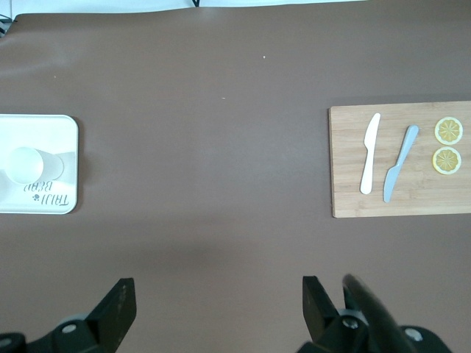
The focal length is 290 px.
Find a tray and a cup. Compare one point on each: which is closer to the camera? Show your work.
Tray: at (53, 134), depth ≈ 62.9 cm
Cup: at (30, 165), depth ≈ 56.3 cm
Compare the depths: 56.3 < 62.9
Closer to the camera: cup
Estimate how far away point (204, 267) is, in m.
0.627
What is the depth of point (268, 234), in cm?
62.4
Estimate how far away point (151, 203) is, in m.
0.629
